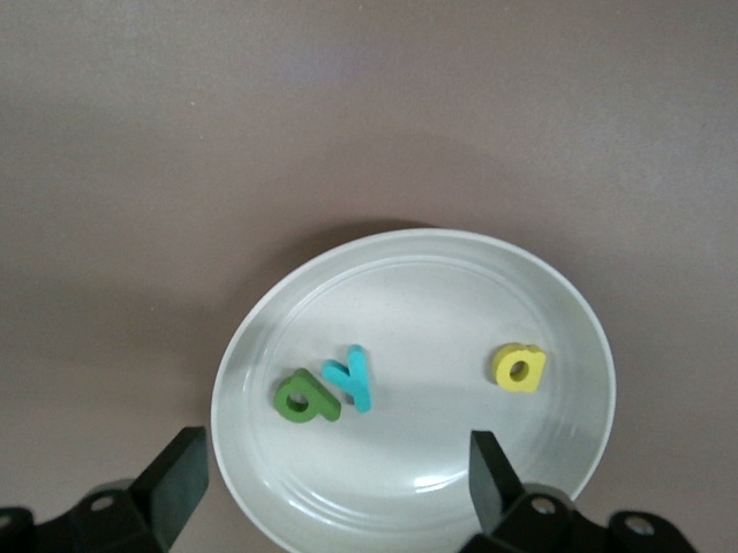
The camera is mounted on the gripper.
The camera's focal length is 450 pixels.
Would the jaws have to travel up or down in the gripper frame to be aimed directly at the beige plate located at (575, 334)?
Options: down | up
up
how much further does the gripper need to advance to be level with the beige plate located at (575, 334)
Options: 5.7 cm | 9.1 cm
5.7 cm
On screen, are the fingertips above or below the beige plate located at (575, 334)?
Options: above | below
below
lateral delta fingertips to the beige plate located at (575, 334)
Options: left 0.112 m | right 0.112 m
right 0.112 m
